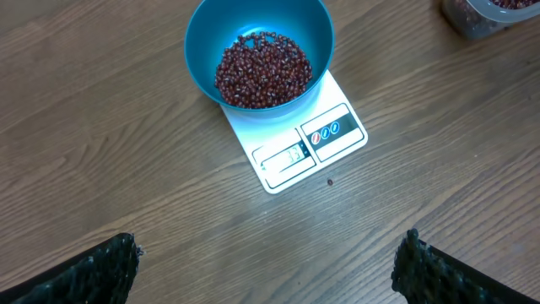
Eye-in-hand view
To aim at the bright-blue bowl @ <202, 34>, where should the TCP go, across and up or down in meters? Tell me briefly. Shift 0.084m left and 0.055m up.
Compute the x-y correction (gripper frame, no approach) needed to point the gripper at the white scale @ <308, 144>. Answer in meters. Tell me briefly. Shift 0.049m right and 0.077m down.
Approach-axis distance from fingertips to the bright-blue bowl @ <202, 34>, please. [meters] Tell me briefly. Roughly 0.294m.
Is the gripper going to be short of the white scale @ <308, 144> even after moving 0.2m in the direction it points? yes
